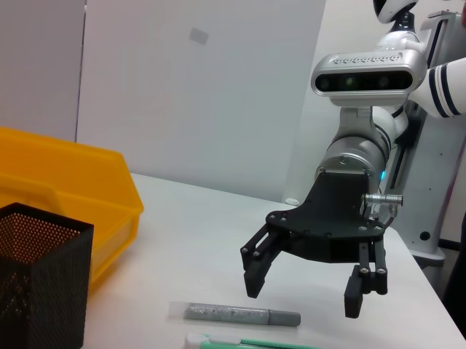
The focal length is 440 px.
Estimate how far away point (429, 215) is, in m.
2.00
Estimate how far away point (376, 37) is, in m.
2.33
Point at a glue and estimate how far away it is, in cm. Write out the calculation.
Location: (241, 315)
Edges: (169, 309), (301, 320)
Span in the image = sqrt((301 - 169)**2 + (320 - 309)**2) = 132 px
True span ~ 13.1 cm
Distance from the camera = focal length * true span / span in the image = 440 * 13.1 / 132 = 43.7 cm
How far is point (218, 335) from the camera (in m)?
0.41
